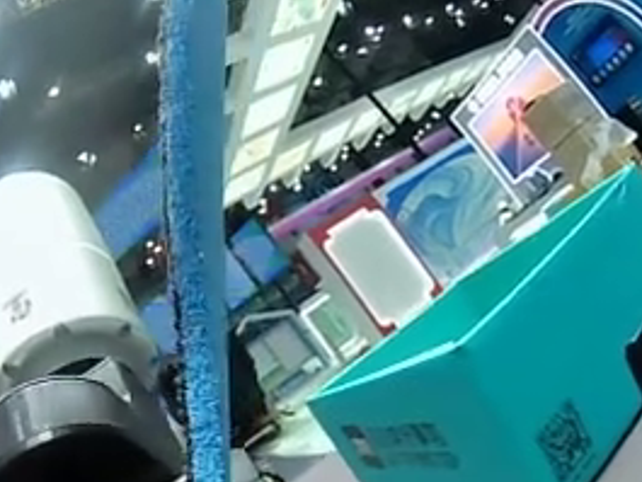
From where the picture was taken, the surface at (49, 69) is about 5.71 meters away.
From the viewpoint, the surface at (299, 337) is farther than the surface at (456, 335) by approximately 7.17 meters.
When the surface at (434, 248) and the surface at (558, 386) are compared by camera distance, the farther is the surface at (434, 248).
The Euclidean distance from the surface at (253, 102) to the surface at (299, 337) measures 3.88 meters.
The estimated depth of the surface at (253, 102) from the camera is 8.28 meters.
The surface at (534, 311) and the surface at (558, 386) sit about 0.05 meters from each other.
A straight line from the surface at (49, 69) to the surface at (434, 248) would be 5.98 meters long.
